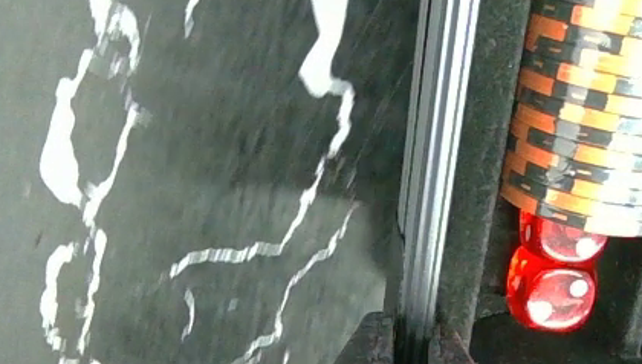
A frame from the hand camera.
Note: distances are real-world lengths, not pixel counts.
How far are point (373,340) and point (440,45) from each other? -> Just about 2.1 inches.
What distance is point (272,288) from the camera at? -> Estimated at 7.7 inches.
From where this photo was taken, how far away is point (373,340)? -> Somewhere near 4.8 inches.
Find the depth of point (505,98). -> It's 4.8 inches away.
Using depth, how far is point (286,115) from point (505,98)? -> approx 2.6 inches
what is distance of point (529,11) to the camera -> 4.6 inches, roughly.
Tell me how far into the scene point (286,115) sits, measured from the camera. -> Somewhere near 6.8 inches.
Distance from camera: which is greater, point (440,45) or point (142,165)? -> The more distant is point (142,165).
